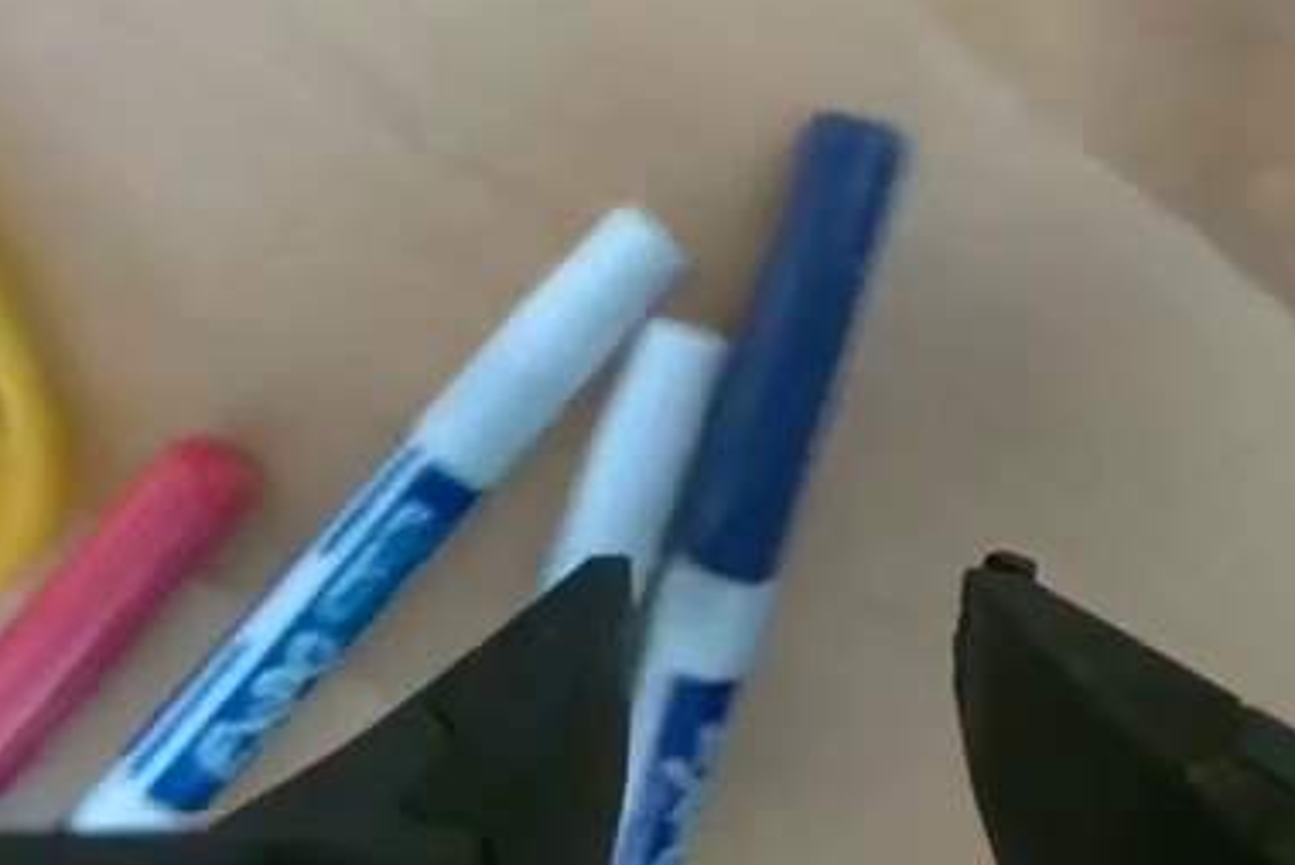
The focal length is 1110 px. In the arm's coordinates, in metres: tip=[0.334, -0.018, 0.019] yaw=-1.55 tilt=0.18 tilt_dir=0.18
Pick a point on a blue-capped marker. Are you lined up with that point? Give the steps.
Blue-capped marker: at (777, 340)
Going straight down, the gripper lands at: (805, 577)
Gap right in the image ≈ -0.004 m
Gap up in the image ≈ 0.028 m
Image right, in the arm's axes = (cos(yaw), sin(yaw)) = (cos(-1.55), sin(-1.55)) = (0.021, -1.000)
Image up, in the arm's axes = (-sin(yaw), cos(yaw)) = (1.000, 0.021)
Move = gap right × image right + gap up × image up = -0.004 × (0.021, -1.000) + 0.028 × (1.000, 0.021) = (0.028, 0.005) m
Target = tip + move = (0.334, -0.018) + (0.028, 0.005) = (0.362, -0.013) m
Distance to move = √(0.028² + 0.005²) = 0.028 m
Lined up (within 0.02 m)? 0.028 ≥ 0.02, so no
